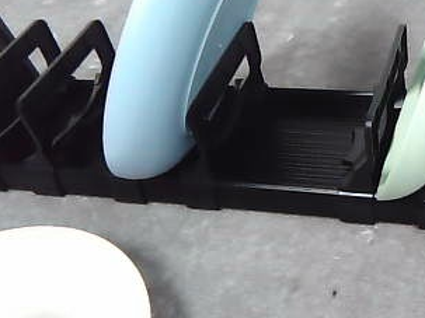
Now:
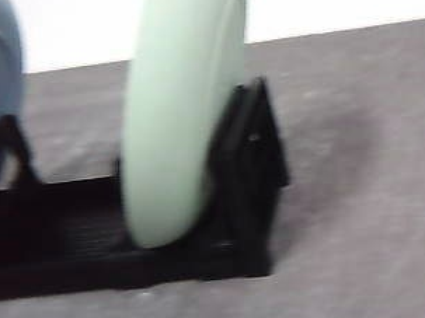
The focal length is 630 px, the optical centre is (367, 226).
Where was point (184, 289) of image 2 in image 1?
[404, 234]
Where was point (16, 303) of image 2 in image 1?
[252, 214]
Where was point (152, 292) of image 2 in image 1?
[374, 231]
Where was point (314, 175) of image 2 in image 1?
out of view
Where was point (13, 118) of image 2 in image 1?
[252, 24]
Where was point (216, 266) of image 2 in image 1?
out of view
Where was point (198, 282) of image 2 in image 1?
[416, 228]
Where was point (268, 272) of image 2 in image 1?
out of view
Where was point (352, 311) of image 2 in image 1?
out of view
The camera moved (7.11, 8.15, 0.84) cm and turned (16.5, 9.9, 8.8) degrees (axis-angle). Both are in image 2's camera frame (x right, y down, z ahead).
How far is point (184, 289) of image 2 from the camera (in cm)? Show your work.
Same point in image 1: (404, 234)
Lens distortion: small
Without the rotation = (404, 234) rotated by (-16.5, -9.9, -8.8) degrees = (309, 424)
Parallax in y = 424 - 289 = 135 px
Pixels from centre = 424 - 226 = 198 px
Depth = (focal length * move down - pixels from centre * move ahead) / parallax = (630 * 8.15 - 198 * 0.84) / 135 = (5134.5 - 166.32) / 135 = 4968.18 / 135 = 36.8 cm
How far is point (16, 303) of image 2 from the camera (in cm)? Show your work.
Same point in image 1: (252, 214)
Lens distortion: small
Without the rotation = (252, 214) rotated by (-16.5, -9.9, -8.8) degrees = (141, 432)
Parallax in y = 432 - 303 = 129 px
Pixels from centre = 432 - 226 = 206 px
Depth = (focal length * move down - pixels from centre * move ahead) / parallax = (630 * 8.15 - 206 * 0.84) / 129 = (5134.5 - 173.04) / 129 = 4961.46 / 129 = 38.5 cm
